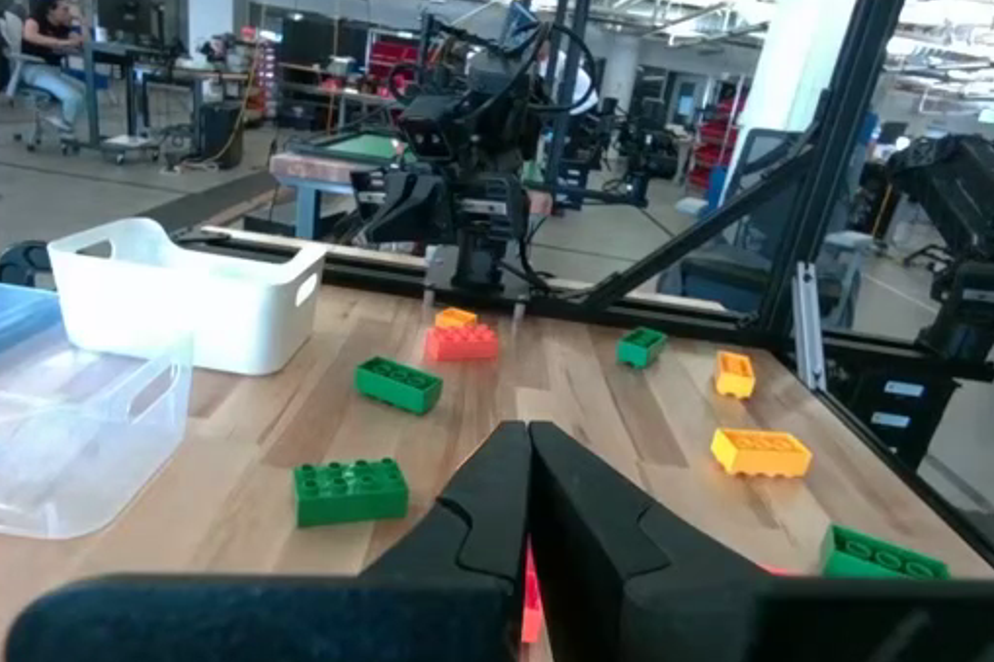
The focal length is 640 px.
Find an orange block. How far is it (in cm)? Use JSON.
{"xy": [750, 452], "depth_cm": 46.9}
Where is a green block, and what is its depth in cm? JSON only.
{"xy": [346, 493], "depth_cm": 36.2}
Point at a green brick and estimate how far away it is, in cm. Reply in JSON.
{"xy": [858, 555], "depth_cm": 36.5}
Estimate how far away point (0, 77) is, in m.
4.237
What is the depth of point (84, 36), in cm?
421.0
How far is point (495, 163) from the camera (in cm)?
66.9
